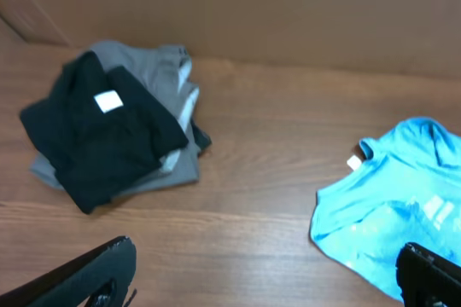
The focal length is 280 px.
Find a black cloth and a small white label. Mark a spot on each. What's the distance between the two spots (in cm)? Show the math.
Black cloth: at (102, 148), depth ≈ 43.9 cm
Small white label: at (108, 101), depth ≈ 46.0 cm
Difference across the image ≈ 8.0 cm
Depth difference = 46.0 - 43.9 = 2.1 cm
Total distance = √(difference across the image² + depth difference²) = √(8.0² + 2.1²) = 8.3 cm
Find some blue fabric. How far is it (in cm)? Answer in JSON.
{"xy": [434, 193], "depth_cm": 56.7}
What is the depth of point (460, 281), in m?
0.07
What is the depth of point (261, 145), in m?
0.58
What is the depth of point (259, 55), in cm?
65.4
